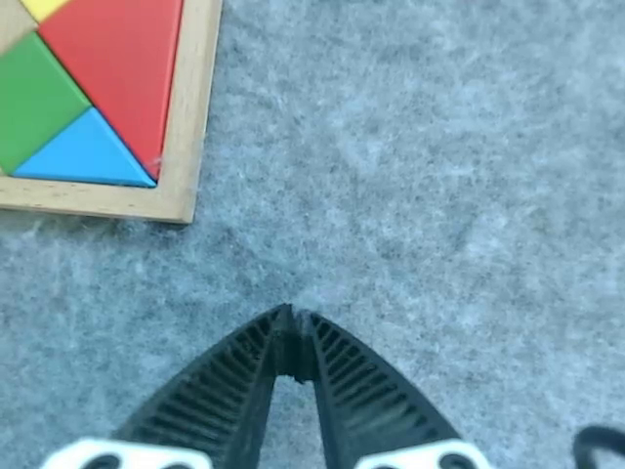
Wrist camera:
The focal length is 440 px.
1. Estimate depth: the spot at pixel (487, 120). (Unit: cm) Use a full sentence.
The range from the camera to the spot at pixel (487, 120) is 13.8 cm.
2. For this image, determine the depth of the spot at pixel (593, 314). (Unit: cm) Use a full sentence.
The photo places the spot at pixel (593, 314) at a depth of 12.9 cm.
3. In terms of distance to the camera, which is greater: the spot at pixel (338, 431) or the spot at pixel (191, 120)? Use a full sentence.
In this photo, of the spot at pixel (338, 431) and the spot at pixel (191, 120), the more distant one is the spot at pixel (191, 120).
4. Checking: how far is the spot at pixel (33, 67) from my camera right now in cm? Use a full sentence.
The camera sees the spot at pixel (33, 67) at a depth of 14.2 cm.
